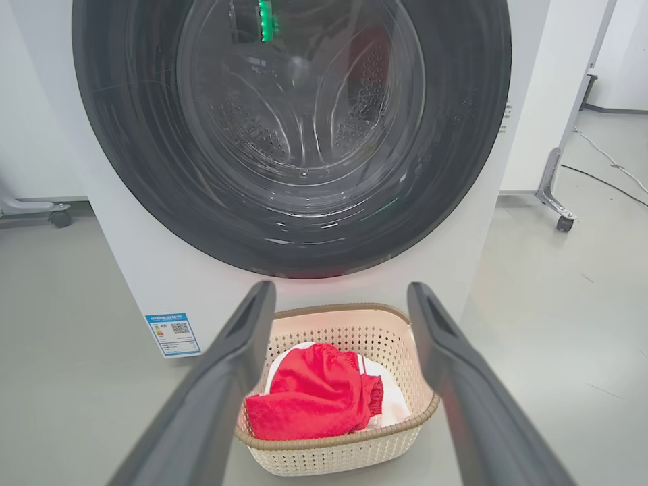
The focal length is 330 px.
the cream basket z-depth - 39.8 cm
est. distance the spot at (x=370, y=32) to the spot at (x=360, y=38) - 1.4 cm
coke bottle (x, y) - not in frame
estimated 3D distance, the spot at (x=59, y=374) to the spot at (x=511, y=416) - 80.6 cm
